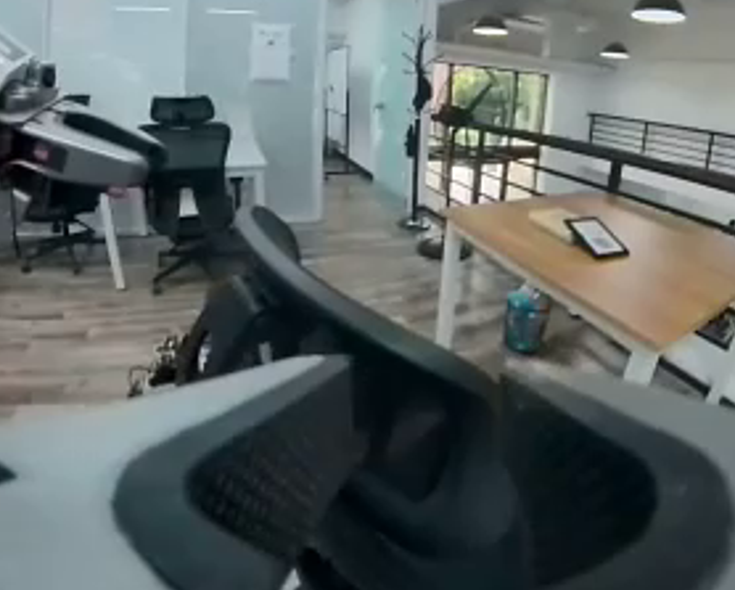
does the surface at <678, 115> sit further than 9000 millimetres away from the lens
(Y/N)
N

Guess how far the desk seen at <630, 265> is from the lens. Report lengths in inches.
About 44.4 inches.

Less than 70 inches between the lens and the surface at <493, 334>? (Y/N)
N

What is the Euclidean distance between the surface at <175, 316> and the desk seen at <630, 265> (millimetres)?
Best guess: 2213 millimetres.

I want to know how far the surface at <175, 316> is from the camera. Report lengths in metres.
About 2.234 metres.

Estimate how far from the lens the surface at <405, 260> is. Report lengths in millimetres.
That's 3041 millimetres.

